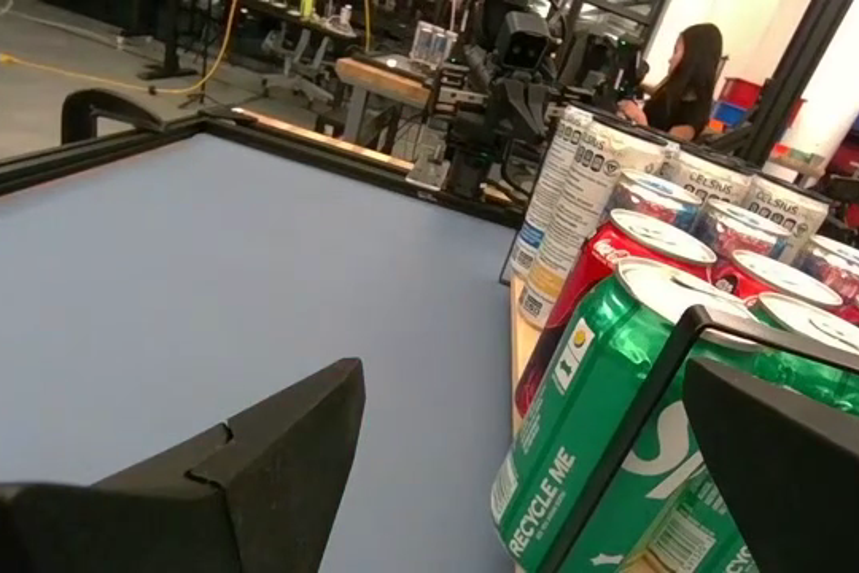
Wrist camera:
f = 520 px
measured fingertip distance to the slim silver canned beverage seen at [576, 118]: 12.0 inches.
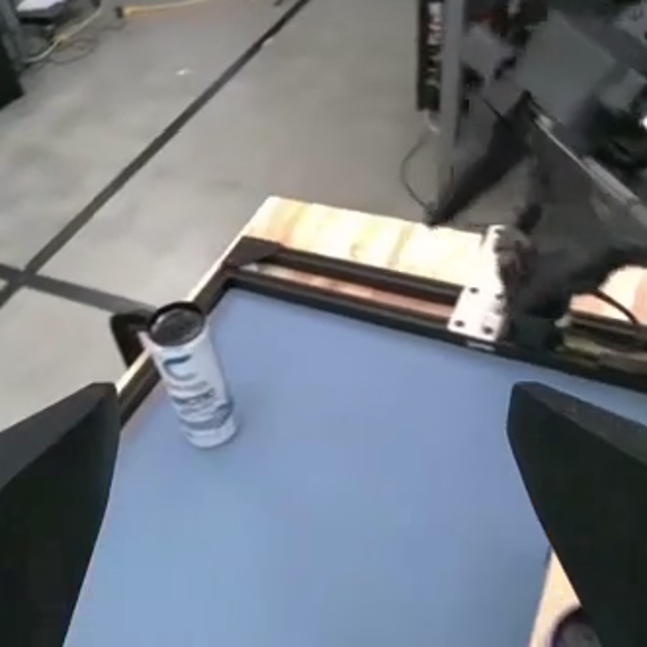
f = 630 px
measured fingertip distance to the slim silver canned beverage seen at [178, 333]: 17.7 inches.
